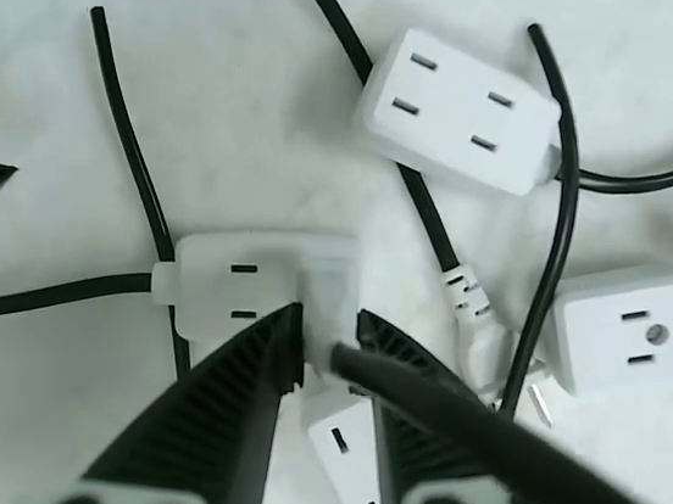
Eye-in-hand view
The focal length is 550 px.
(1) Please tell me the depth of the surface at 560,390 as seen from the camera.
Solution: Roughly 17 centimeters.
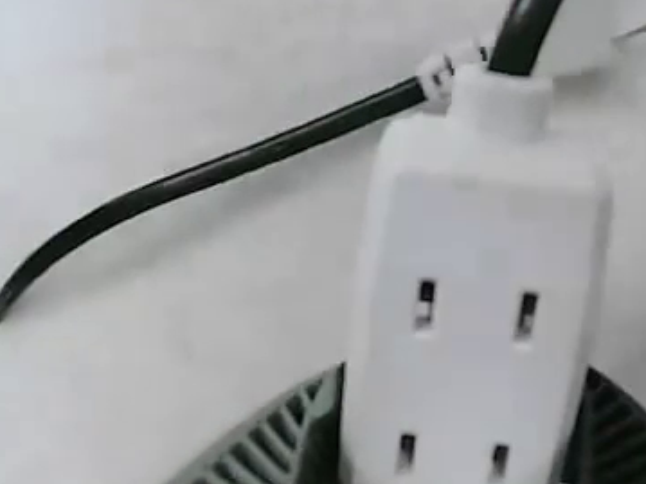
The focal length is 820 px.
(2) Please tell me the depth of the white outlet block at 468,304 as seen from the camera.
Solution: Roughly 10 centimeters.
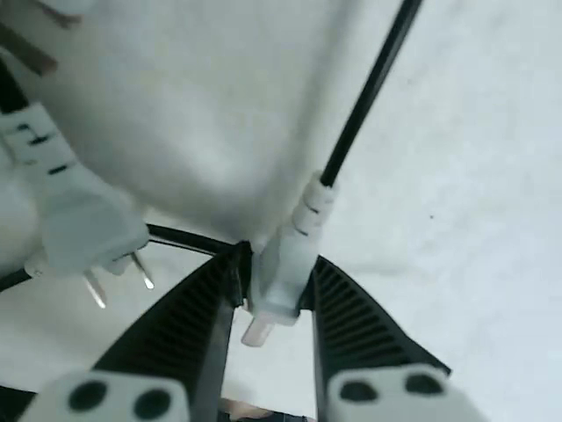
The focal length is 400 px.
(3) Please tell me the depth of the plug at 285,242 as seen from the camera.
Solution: Roughly 11 centimeters.
